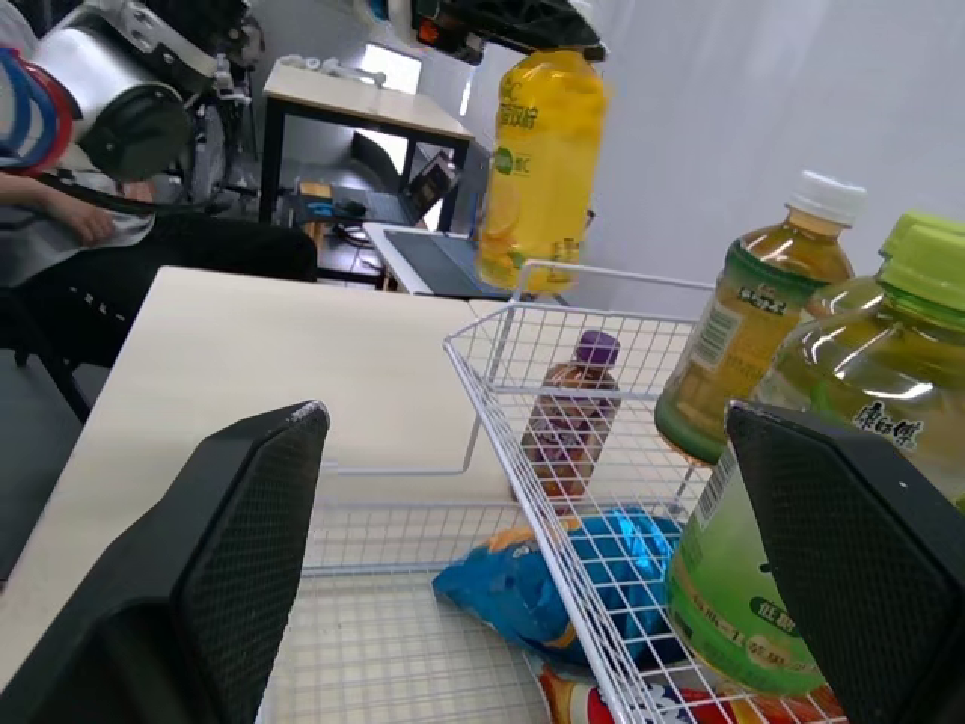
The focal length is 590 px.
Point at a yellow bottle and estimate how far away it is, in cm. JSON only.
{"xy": [551, 116], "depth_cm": 31.3}
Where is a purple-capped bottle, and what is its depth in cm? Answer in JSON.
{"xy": [564, 438], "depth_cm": 43.0}
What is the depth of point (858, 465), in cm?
7.2
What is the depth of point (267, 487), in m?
0.074
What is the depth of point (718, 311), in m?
0.295
